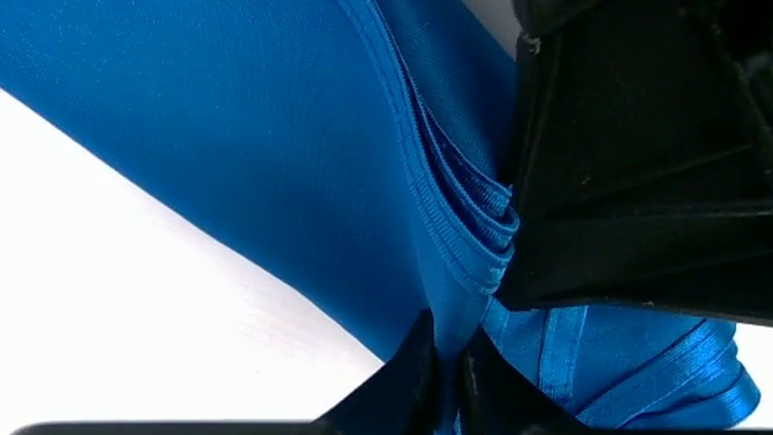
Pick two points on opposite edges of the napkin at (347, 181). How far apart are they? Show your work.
Real size ≈ 8.4 cm
Endpoints: (272, 273), (478, 22)
Size in pixels = √((478 - 272)² + (273 - 22)²) = 325 px
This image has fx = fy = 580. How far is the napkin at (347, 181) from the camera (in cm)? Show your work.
Distance = focal length × real size / size in pixels = 580 × 8.4 / 325 = 15.0 cm
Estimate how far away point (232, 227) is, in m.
0.153
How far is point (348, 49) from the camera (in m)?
0.131
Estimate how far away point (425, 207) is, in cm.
12.7
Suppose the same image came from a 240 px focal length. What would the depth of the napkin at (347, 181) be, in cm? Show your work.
Distance = focal length × real size / size in pixels = 240 × 8.4 / 325 = 6.2 cm
